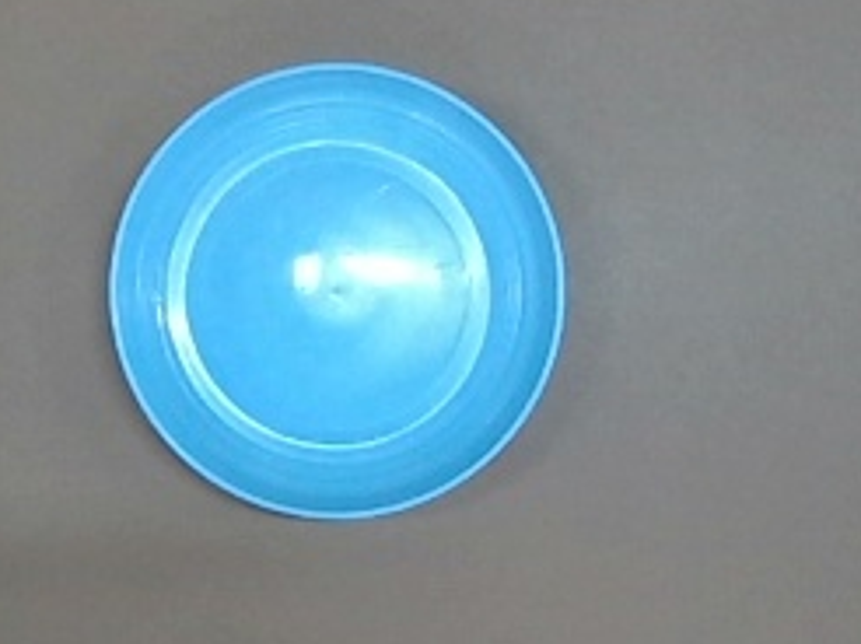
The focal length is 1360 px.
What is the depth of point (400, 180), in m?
0.604
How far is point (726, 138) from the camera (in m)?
0.612
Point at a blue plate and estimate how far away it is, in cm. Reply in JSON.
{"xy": [337, 274], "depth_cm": 60.6}
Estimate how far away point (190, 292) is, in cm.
60.5
